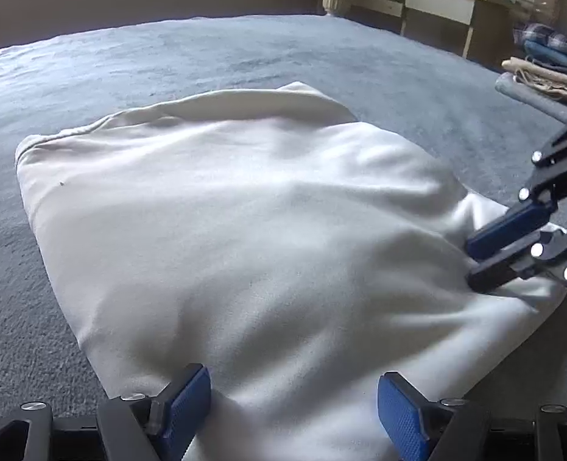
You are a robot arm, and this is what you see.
Input: Can you tell how far the white garment located at (267,237) is from the camera?
A. 0.21 meters
B. 0.06 meters
C. 0.12 meters
Output: A
Input: Which is closest to the camera between the surface at (228,246) and the surface at (100,350)?
A. the surface at (228,246)
B. the surface at (100,350)
Output: B
Input: Please estimate how far the surface at (94,435) lies from the white garment located at (267,237).
A. 0.14 meters
B. 0.08 meters
Output: A
Input: the depth at the surface at (92,343)?
A. 0.08 meters
B. 0.16 meters
C. 0.12 meters
Output: B
Input: Which is nearer in depth, the surface at (119,438) or the surface at (249,419)?
A. the surface at (119,438)
B. the surface at (249,419)
Output: A
Input: Depth-wise, which is further back, the surface at (94,435) or the surface at (415,278)?
A. the surface at (415,278)
B. the surface at (94,435)
Output: A
Input: What's the length of the vector from the surface at (92,343) to the surface at (249,419)?
A. 0.15 meters
B. 0.23 meters
C. 0.10 meters
D. 0.07 meters
Output: D
Input: Please give distance of the surface at (228,246) from the surface at (100,350).
A. 0.13 meters
B. 0.04 meters
C. 0.07 meters
Output: C
